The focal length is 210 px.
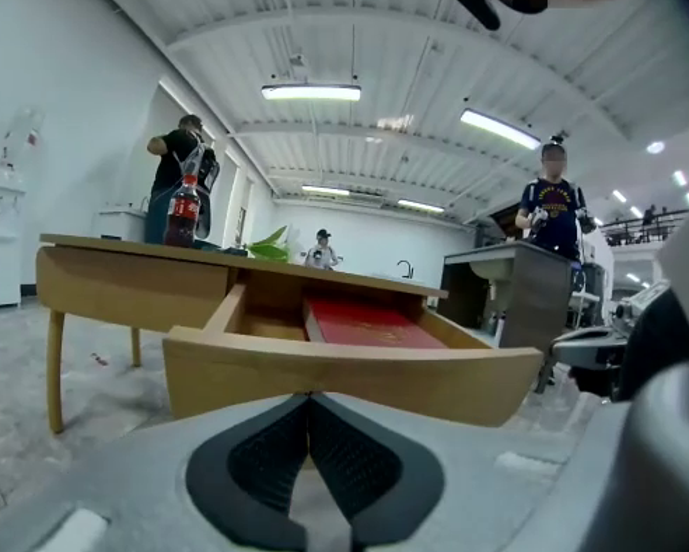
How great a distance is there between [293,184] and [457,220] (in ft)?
14.33

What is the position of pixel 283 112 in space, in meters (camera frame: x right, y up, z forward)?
(-0.871, 2.615, 2.825)

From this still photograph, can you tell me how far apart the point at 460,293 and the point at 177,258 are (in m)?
1.84

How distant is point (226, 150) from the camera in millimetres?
3268

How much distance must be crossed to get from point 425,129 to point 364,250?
3.00 m

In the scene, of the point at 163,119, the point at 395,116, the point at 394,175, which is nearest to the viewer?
the point at 163,119

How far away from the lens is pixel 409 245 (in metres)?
5.36

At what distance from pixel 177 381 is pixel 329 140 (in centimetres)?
432.0

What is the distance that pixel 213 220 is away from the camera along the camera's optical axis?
340.5 centimetres

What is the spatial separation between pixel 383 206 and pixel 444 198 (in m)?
1.52

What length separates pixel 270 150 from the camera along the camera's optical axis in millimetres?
3947

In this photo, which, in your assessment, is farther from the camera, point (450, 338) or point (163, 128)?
point (163, 128)

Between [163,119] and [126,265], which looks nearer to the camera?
[126,265]

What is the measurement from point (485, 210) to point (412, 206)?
5.913 feet

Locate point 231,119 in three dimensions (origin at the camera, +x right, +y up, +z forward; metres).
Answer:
(-1.775, 2.674, 2.799)

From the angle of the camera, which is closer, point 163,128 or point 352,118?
point 163,128

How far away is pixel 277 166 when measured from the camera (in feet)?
15.20

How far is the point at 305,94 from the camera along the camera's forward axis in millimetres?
2074

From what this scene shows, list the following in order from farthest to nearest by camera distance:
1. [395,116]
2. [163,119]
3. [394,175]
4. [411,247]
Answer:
[411,247]
[394,175]
[395,116]
[163,119]

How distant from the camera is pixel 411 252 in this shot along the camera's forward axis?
5351mm

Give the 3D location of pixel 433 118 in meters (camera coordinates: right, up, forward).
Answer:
(1.344, 2.265, 2.652)

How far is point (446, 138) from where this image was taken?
3022 millimetres

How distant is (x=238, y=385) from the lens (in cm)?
9.8
